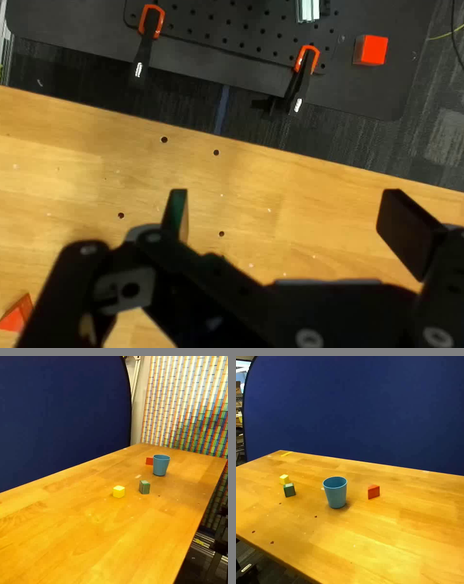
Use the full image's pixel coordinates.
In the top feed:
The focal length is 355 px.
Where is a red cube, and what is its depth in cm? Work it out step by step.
Position in the image: (370, 49)
Endpoints: (354, 48), (387, 52)
Size in pixels = √((387 - 354)² + (52 - 48)²) = 33 px
Real size ≈ 5.0 cm
Depth = focal length · real size / size in pixels = 355 · 5.0 / 33 = 53.8 cm
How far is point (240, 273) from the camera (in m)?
0.090
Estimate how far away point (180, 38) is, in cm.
51.6
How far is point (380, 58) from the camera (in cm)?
55.0
